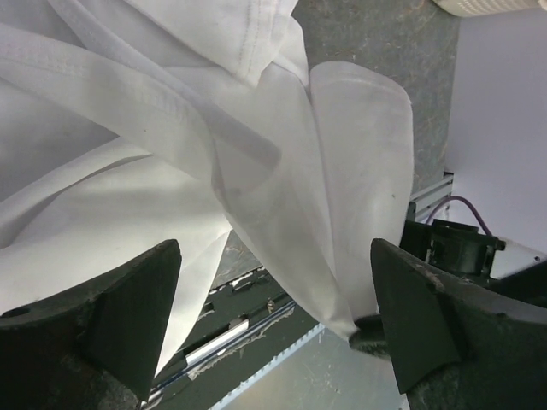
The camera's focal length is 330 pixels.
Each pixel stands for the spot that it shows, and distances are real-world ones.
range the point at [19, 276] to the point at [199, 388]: 0.191 metres
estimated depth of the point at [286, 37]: 0.212 metres
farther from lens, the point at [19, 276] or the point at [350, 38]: the point at [350, 38]
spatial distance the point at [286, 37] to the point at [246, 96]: 0.048 metres
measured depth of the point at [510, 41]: 0.600 metres
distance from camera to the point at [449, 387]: 0.080 metres
